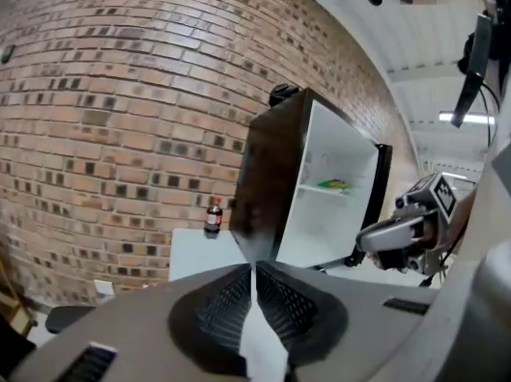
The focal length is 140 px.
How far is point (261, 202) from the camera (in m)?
0.39
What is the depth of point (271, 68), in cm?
55.0
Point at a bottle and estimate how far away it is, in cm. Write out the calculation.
Position in the image: (213, 213)
Endpoints: (210, 237), (217, 197)
Apparent size = sqrt((217 - 210)^2 + (237 - 197)^2) = 41 px
Actual size: about 14.6 cm
Distance = focal length * actual size / apparent size = 140 * 14.6 / 41 = 49.9 cm
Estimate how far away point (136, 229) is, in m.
0.46
